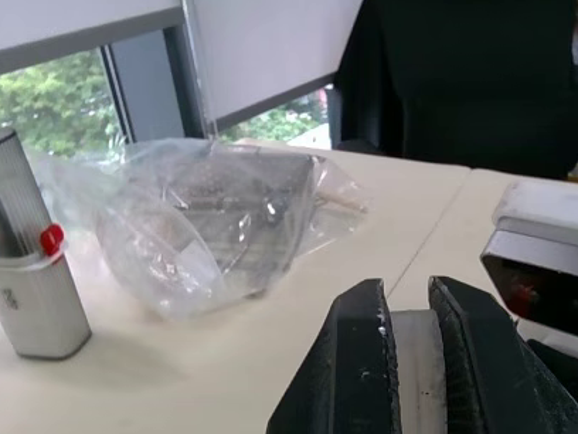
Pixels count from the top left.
Of the spot at pixel (x=139, y=223) and the spot at pixel (x=437, y=231), which one is farther from the camera? Tell me briefly.
=> The spot at pixel (x=437, y=231) is the farther one.
Of the spot at pixel (x=112, y=153) and the spot at pixel (x=3, y=308), which one is farther from the camera? Tell me briefly.
=> The spot at pixel (x=112, y=153) is the farther one.
Of the spot at pixel (x=216, y=51) and the spot at pixel (x=104, y=165), which one is farther from the camera? Tell me briefly.
=> The spot at pixel (x=216, y=51) is the farther one.
Camera-to-spot at pixel (x=170, y=373) range? Tell me briefly.
=> Roughly 44.6 centimetres from the viewpoint.
